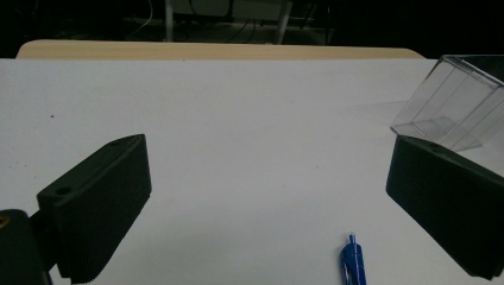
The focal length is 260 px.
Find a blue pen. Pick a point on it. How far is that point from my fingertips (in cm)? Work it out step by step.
Where the fingertips would meet: pixel (275, 157), depth: about 11.2 cm
Blue pen: pixel (351, 254), depth: about 19.0 cm
Forward = object depth - fingertip depth = 19.0 - 11.2 = 7.8 cm
Right of the fingertips: about 6.4 cm
Down from the fingertips: about 7.7 cm
Distance = sqrt(forward^2 + right^2 + down^2) = sqrt(7.8^2 + 6.4^2 + 7.7^2) = 12.7 cm
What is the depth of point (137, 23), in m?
1.667
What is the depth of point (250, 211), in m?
0.207
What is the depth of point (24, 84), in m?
0.257
